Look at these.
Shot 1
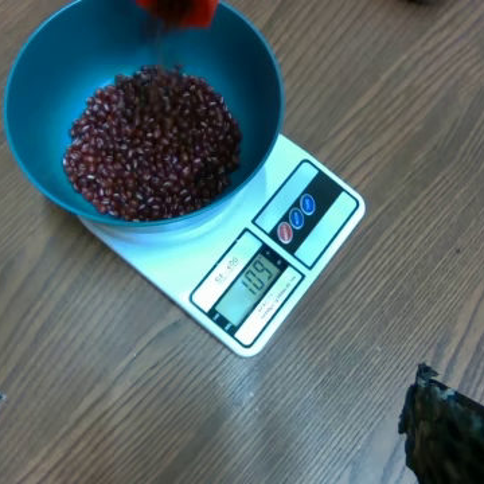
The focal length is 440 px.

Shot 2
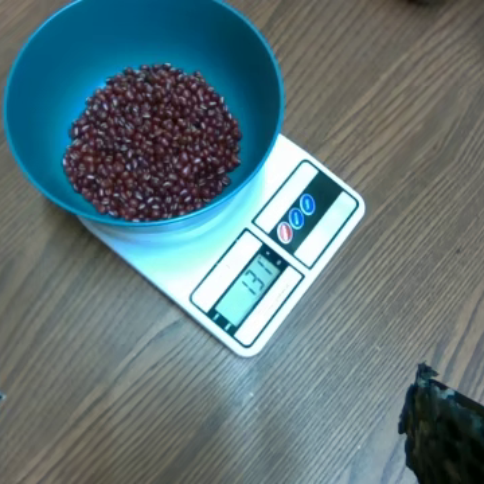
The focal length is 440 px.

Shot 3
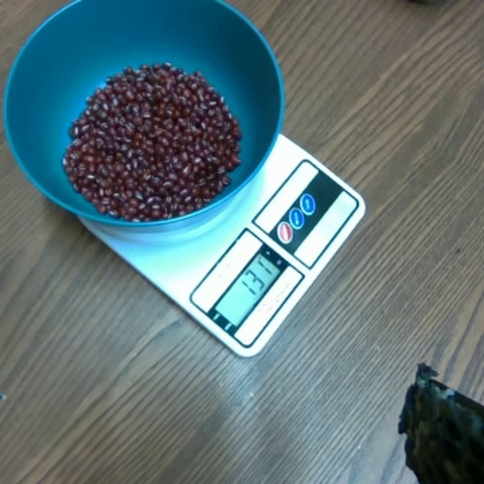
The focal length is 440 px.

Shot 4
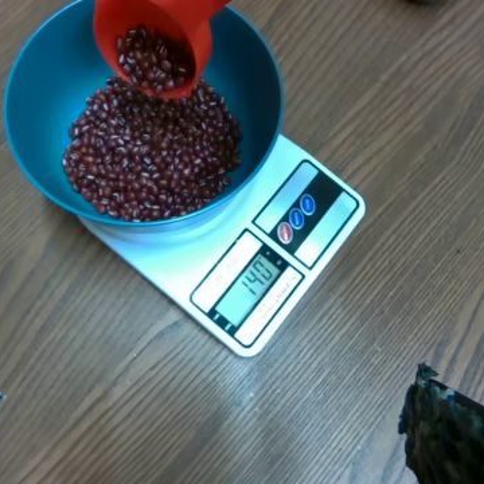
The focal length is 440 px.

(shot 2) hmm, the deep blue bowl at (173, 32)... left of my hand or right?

Left

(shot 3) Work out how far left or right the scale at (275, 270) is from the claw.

Right 5.2 centimeters

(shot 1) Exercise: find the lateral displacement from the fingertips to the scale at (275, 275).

Right 5.2 centimeters

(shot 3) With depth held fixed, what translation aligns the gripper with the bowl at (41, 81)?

Left 10.6 centimeters / up 4.2 centimeters

